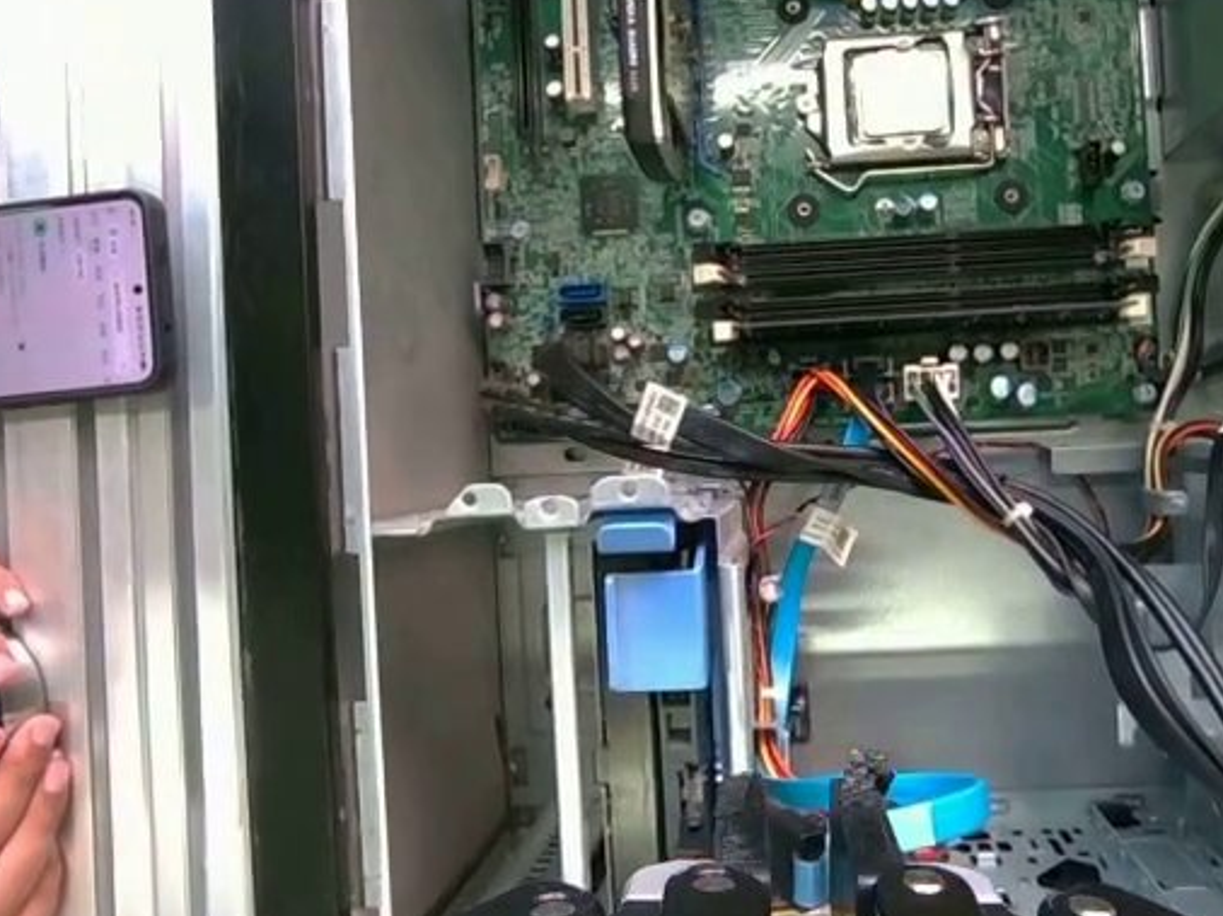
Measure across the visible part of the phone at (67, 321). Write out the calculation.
Actual size ≈ 7.8 cm
Opposite edges: (59, 199), (73, 396)
Size in pixels = √((73 - 59)² + (396 - 199)²) = 197 px
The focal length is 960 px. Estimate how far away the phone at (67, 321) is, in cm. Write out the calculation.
Depth = focal length · actual size / size in pixels = 960 · 7.8 / 197 = 38.0 cm
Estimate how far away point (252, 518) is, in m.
0.20
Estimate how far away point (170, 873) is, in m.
0.38
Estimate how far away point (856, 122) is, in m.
0.34
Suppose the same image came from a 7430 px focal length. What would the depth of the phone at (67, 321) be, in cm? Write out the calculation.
Depth = focal length · actual size / size in pixels = 7430 · 7.8 / 197 = 294.2 cm
